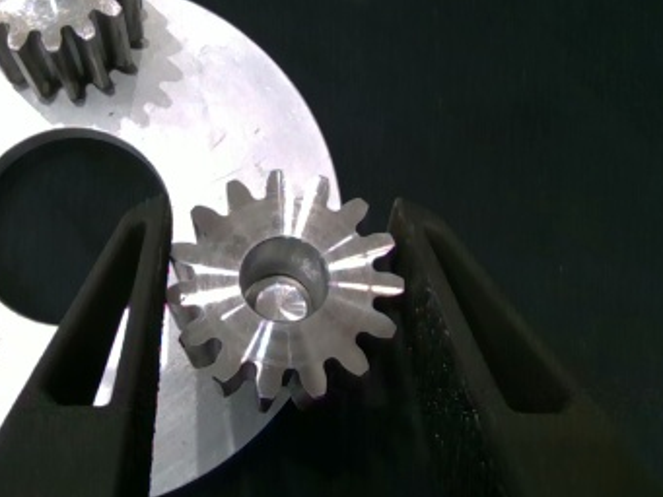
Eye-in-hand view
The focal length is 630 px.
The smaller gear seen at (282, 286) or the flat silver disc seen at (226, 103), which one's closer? The smaller gear.
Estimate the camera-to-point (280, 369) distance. Around 10.4cm.
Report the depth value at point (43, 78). Around 14.6cm.
